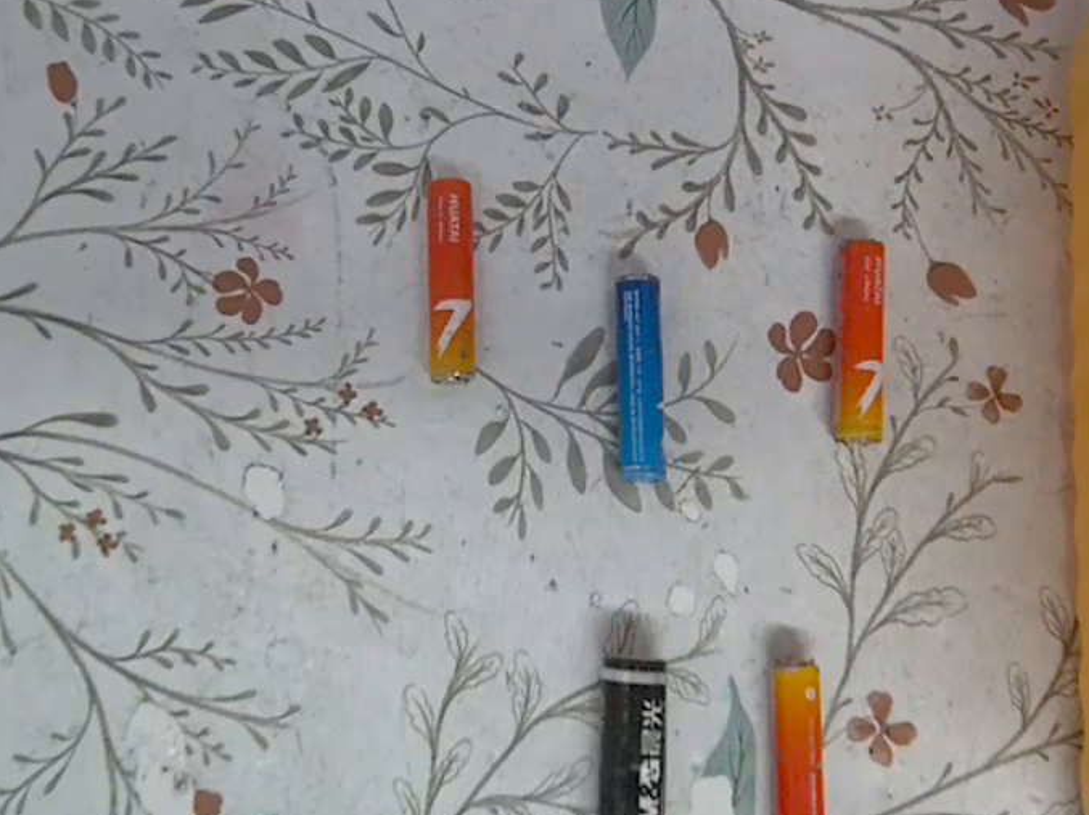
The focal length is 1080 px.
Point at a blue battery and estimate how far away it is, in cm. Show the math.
Pixel: (637, 319)
Endpoints: (636, 274), (642, 483)
Span in pixels = √((642 − 636)² + (483 − 274)²) = 209 px
Physical span ≈ 4.3 cm
Distance = focal length × physical span ÷ span in pixels = 1080 × 4.3 ÷ 209 = 22.2 cm
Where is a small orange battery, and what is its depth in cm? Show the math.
Pixel: (862, 306)
Endpoints: (859, 443), (863, 242)
Span in pixels = √((863 − 859)² + (443 − 242)²) = 201 px
Physical span ≈ 4.2 cm
Distance = focal length × physical span ÷ span in pixels = 1080 × 4.2 ÷ 201 = 22.6 cm
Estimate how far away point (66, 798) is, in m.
0.225
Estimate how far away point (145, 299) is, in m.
0.243
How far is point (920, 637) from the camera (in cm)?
24.0
